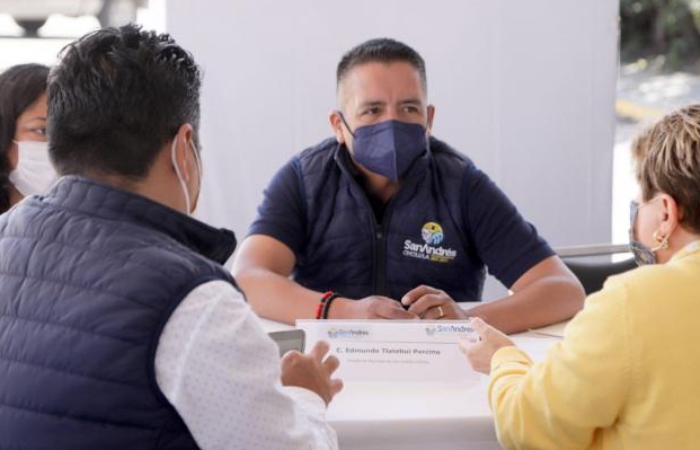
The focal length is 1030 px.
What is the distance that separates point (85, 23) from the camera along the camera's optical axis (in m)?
7.94

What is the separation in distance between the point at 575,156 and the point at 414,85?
1.59m

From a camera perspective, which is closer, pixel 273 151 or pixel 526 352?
pixel 526 352

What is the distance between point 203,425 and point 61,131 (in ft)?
1.63

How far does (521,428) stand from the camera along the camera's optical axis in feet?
5.74

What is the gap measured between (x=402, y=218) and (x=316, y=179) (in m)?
0.28

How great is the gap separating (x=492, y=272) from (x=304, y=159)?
64cm

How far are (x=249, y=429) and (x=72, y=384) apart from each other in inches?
9.7

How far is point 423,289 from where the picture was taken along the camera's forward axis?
2.43m

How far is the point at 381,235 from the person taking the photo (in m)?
2.87

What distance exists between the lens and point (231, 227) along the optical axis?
412 centimetres

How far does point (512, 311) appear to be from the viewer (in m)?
2.52

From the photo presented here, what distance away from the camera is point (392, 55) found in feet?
9.71

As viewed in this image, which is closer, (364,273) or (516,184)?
(364,273)

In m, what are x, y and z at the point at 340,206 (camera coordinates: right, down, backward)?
(-0.03, -0.05, -2.92)

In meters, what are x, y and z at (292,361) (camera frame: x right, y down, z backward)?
(-0.10, 0.24, -1.79)

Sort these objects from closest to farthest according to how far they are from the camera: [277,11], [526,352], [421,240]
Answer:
[526,352], [421,240], [277,11]

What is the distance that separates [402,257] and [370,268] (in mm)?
99

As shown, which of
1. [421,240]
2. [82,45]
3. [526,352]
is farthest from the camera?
[421,240]

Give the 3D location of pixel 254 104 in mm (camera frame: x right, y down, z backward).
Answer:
(-374, -471, -4005)

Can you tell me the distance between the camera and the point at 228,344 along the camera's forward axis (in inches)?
54.0

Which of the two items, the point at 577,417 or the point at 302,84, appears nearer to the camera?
the point at 577,417

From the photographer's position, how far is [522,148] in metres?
4.27
